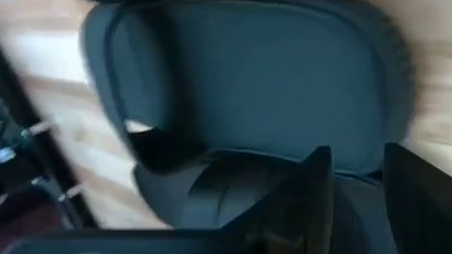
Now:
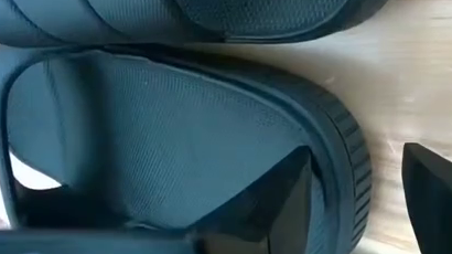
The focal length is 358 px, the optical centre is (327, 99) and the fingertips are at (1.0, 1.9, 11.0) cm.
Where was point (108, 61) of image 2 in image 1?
[178, 7]
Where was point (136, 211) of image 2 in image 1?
[215, 139]
